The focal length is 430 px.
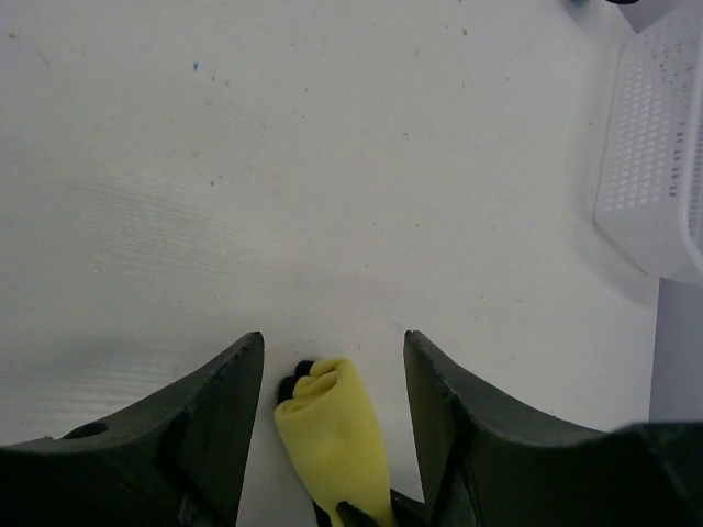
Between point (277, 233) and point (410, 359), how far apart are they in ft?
0.49

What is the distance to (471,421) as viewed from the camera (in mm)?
74

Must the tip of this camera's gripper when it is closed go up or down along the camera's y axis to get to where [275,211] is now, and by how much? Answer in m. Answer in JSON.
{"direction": "up", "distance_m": 0.058}

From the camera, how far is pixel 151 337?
21.7 cm

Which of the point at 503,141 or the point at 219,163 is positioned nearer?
the point at 219,163

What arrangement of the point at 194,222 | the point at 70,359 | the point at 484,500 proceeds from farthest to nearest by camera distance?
the point at 194,222 → the point at 70,359 → the point at 484,500

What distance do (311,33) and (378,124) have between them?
74mm

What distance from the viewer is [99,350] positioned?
0.20 meters

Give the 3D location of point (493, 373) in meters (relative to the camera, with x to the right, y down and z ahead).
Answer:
(0.126, 0.100, 0.400)

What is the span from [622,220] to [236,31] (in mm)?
454

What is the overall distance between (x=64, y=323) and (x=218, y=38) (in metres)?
0.17

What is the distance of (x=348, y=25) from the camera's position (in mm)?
293

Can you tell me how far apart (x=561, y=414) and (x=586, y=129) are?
0.34 m

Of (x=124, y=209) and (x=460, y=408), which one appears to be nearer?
(x=460, y=408)

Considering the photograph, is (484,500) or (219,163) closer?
(484,500)

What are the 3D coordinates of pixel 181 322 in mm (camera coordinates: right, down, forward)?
(-94, 29, 226)

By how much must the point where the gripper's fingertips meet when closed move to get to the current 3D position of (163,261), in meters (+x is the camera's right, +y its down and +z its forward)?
(-0.093, -0.027, 0.072)

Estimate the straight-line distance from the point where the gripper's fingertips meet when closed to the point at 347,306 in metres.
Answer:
0.15

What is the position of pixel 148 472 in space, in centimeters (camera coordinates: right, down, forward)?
(-3.1, 3.1, 6.3)

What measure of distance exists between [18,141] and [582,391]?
570 millimetres

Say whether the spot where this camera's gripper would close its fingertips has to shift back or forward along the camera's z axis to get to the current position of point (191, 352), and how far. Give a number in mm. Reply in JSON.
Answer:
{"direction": "forward", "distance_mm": 82}

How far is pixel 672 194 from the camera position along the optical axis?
432 millimetres

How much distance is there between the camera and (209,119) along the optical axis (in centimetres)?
23.5

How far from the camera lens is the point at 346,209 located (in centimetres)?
29.3

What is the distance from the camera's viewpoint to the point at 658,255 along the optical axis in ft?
1.67

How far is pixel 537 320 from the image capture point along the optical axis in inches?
17.58

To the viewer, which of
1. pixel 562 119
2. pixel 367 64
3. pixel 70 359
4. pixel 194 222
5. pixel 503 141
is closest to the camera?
pixel 70 359
